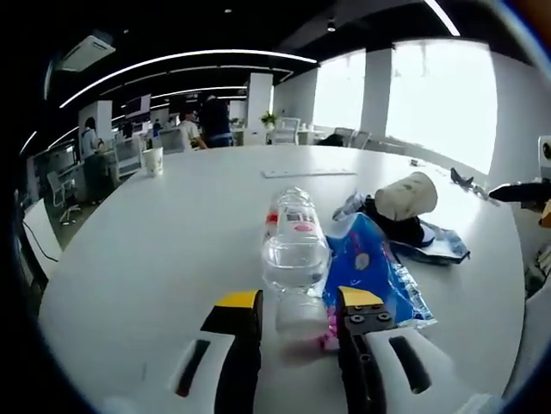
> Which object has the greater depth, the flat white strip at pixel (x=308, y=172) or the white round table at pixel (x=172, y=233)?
flat white strip
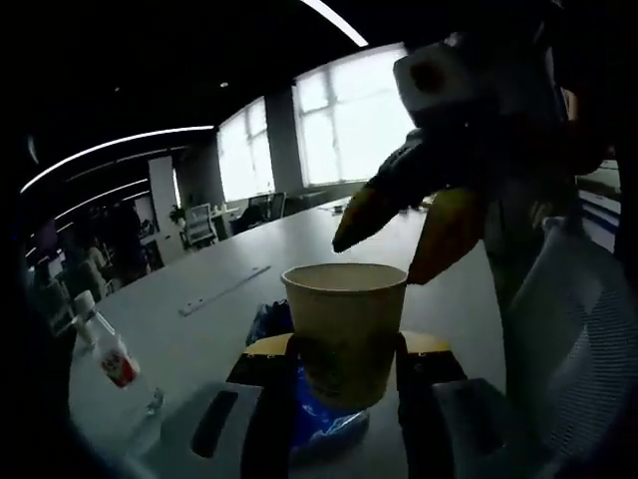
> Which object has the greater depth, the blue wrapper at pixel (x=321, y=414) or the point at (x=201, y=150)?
point at (x=201, y=150)
